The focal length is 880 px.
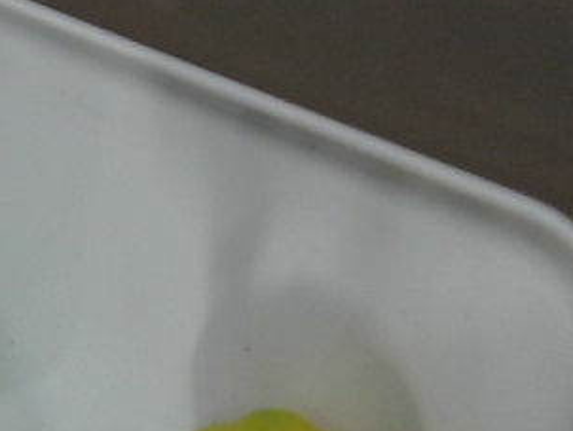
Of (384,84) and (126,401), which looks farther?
(126,401)

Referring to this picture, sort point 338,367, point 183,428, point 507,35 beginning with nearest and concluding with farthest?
1. point 507,35
2. point 338,367
3. point 183,428

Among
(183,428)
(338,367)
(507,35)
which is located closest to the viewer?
(507,35)

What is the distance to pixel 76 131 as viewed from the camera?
22.9 cm

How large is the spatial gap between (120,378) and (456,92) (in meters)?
0.120

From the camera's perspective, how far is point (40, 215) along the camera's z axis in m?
0.241

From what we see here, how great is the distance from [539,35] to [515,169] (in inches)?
1.05

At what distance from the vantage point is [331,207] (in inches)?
7.81

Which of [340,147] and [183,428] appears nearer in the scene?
[340,147]

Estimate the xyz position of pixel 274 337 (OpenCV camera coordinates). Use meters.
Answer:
(-0.003, 0.030, 0.212)

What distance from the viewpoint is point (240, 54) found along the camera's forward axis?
0.204m

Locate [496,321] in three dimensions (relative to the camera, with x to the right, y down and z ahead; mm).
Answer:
(44, 22, 186)

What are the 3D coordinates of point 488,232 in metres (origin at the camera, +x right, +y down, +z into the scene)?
(0.041, 0.004, 0.182)

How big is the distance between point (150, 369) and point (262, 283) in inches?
1.76

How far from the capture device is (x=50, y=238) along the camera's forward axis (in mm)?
240

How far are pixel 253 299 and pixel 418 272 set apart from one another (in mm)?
43

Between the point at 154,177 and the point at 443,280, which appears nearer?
the point at 443,280

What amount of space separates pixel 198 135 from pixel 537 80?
79 millimetres

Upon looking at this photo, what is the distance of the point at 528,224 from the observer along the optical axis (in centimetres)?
17.1

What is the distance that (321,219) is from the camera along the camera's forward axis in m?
0.200

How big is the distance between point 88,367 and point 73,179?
0.053 meters

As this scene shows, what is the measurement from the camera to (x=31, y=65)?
9.12 inches

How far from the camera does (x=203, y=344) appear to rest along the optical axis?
0.223 metres
